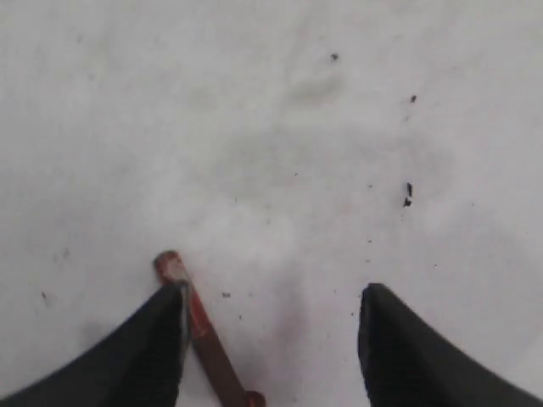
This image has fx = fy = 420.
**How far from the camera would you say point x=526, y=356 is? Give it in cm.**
Its depth is about 21.4 cm.

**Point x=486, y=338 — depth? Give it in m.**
Depth: 0.203 m.

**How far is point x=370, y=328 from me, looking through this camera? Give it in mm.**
Roughly 101 mm from the viewpoint.

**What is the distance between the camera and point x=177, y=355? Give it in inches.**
I'd estimate 3.8 in.

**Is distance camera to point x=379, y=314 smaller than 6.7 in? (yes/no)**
Yes

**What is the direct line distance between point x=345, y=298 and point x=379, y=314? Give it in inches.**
Looks like 3.4 in.

